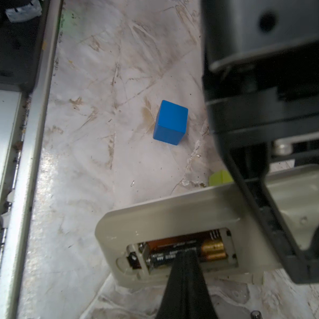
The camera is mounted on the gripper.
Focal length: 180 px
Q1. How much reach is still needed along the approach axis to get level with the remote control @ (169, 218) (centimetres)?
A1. 0.7

